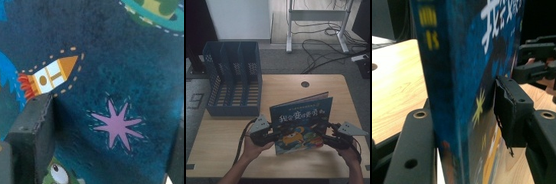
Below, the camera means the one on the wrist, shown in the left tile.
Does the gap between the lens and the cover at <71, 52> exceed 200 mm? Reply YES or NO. NO
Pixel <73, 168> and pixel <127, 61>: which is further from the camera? Pixel <73, 168> sits farther back.
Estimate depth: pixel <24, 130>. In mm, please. Approximately 70 mm.
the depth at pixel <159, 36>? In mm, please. About 67 mm from the camera.
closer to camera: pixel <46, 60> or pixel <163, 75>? It looks like pixel <163, 75> is nearer.
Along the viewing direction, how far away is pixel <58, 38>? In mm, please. Somewhere near 86 mm.
